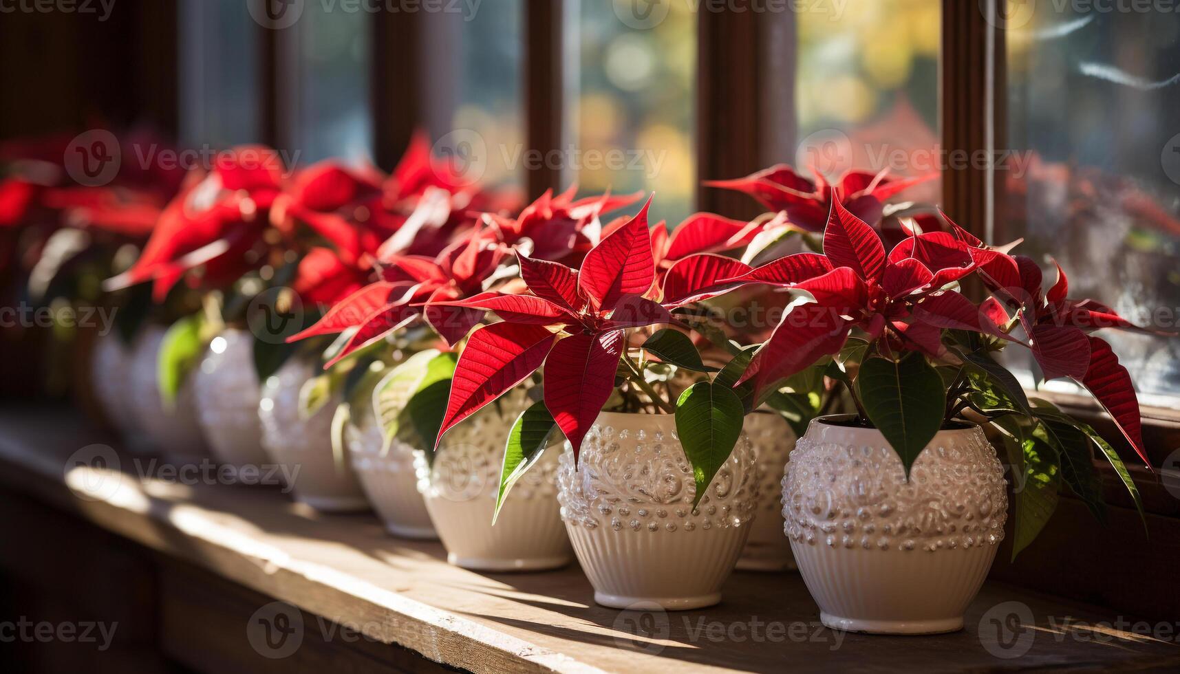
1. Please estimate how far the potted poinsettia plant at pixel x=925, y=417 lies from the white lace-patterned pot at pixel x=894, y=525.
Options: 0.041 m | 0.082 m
0.082 m
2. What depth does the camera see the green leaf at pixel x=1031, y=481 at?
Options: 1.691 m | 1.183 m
1.183 m
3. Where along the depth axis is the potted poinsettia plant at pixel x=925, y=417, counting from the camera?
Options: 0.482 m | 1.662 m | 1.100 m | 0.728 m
1.100 m
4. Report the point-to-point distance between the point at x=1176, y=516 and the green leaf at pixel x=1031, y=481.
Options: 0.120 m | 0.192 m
0.120 m
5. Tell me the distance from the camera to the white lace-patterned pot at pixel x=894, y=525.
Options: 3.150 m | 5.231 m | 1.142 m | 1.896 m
1.142 m
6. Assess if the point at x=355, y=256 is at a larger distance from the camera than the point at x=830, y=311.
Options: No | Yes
Yes
